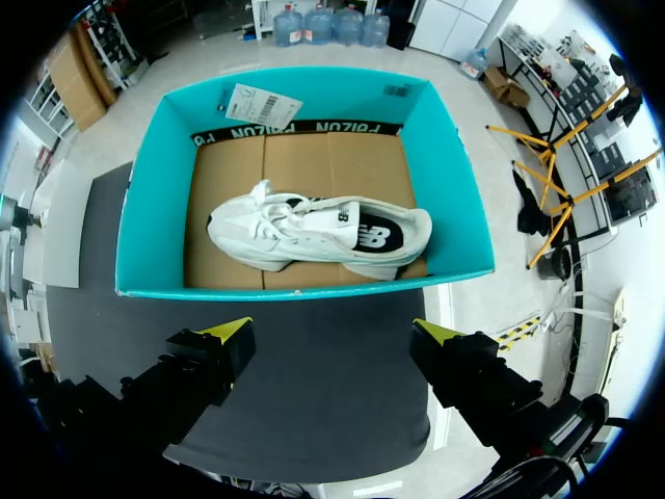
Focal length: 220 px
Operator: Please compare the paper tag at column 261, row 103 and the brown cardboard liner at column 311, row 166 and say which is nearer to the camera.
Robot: The paper tag
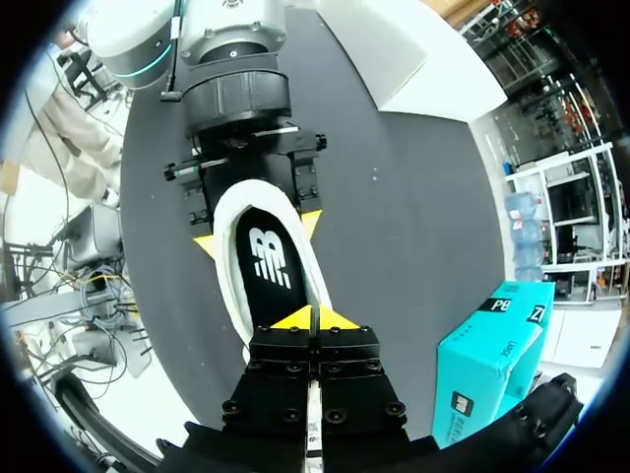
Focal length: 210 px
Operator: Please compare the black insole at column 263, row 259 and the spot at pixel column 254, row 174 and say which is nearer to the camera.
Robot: The black insole at column 263, row 259
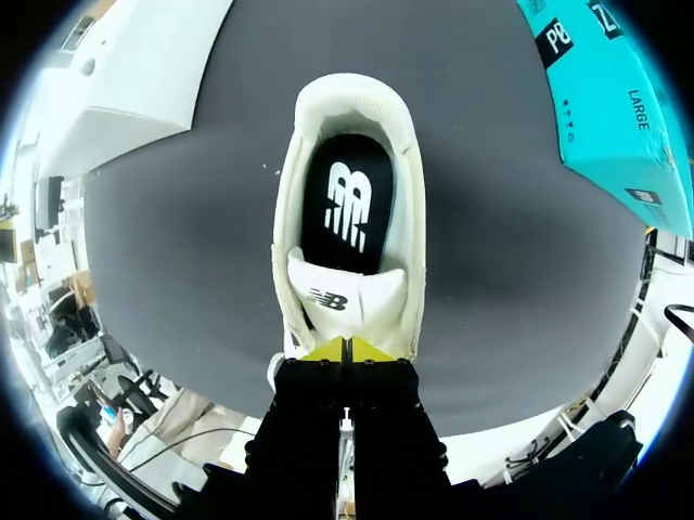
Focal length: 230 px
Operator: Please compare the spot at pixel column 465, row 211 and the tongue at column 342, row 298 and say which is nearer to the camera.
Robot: The tongue at column 342, row 298
